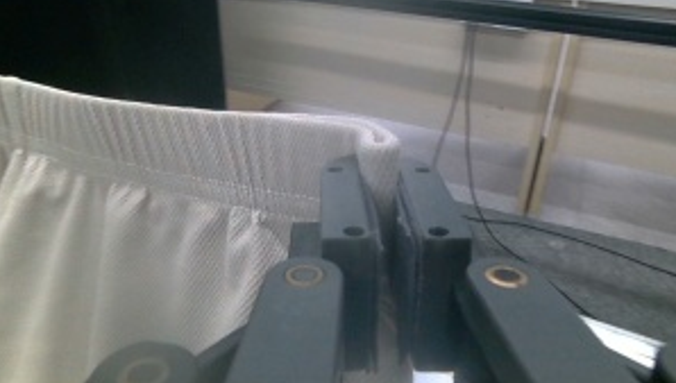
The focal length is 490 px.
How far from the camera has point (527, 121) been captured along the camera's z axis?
140.4cm

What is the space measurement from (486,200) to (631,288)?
1.570ft

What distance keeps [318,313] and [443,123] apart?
1.494 m

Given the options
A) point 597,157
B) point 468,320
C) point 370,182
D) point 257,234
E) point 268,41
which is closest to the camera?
point 468,320

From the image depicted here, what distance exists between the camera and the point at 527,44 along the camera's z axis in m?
1.288

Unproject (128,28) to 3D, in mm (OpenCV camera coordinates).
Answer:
(-586, -457, 1342)

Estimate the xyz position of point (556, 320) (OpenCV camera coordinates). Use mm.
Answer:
(27, 16, 63)

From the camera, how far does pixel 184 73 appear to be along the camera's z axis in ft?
4.451

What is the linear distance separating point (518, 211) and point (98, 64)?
1347mm

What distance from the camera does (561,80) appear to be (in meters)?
1.303

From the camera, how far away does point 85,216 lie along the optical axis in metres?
0.180

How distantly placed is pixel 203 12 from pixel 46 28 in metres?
0.401

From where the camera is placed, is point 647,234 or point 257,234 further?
point 647,234

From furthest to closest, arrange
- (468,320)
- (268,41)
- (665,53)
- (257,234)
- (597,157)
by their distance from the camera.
(268,41) → (597,157) → (665,53) → (257,234) → (468,320)

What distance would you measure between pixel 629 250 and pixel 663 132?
36.5cm

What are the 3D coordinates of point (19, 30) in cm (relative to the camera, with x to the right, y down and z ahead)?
(-77.6, -39.2, 116.2)

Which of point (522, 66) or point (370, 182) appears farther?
point (522, 66)

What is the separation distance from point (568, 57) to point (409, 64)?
16.78 inches

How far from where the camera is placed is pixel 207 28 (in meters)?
1.247

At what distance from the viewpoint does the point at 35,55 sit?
1212 millimetres

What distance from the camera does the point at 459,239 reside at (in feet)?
0.258

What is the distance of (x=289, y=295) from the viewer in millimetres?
67

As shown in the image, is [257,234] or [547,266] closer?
[257,234]
